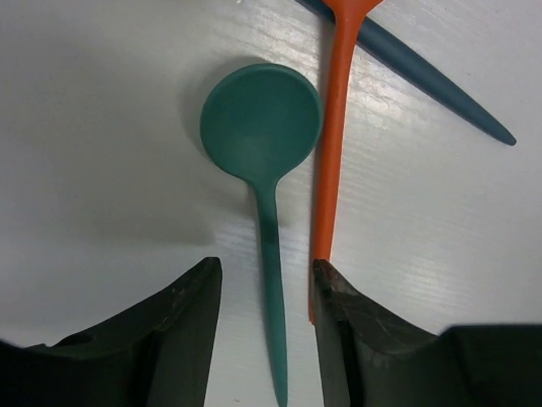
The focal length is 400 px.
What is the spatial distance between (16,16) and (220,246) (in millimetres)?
100

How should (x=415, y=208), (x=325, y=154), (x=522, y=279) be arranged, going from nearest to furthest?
1. (x=325, y=154)
2. (x=415, y=208)
3. (x=522, y=279)

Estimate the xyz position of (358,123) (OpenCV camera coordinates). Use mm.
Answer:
(34, -31, 155)

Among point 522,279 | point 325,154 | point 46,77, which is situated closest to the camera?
point 46,77

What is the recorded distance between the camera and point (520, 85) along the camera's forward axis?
0.533ft

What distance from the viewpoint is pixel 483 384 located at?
3.1 cm

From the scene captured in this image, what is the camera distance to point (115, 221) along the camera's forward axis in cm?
15.0

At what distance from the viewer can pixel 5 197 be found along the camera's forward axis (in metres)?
0.138

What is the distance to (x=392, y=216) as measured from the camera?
0.175 meters

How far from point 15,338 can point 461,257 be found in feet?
0.672

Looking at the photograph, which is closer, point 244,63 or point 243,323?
point 244,63

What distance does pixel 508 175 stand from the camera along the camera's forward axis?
180mm

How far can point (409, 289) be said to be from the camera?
0.194 meters

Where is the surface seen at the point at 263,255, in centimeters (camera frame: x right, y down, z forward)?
(-0.3, 2.2, 16.8)

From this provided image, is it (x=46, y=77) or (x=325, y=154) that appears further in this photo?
(x=325, y=154)

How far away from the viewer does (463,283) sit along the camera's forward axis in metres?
0.201

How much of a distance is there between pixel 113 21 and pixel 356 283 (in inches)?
5.65

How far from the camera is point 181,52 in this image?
0.434 ft

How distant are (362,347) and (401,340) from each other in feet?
0.036

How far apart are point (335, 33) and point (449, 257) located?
0.121 meters

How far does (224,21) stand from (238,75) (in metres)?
0.020

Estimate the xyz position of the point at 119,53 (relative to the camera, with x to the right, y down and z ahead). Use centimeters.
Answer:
(-4.8, -4.8, 12.8)

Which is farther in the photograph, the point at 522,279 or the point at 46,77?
the point at 522,279
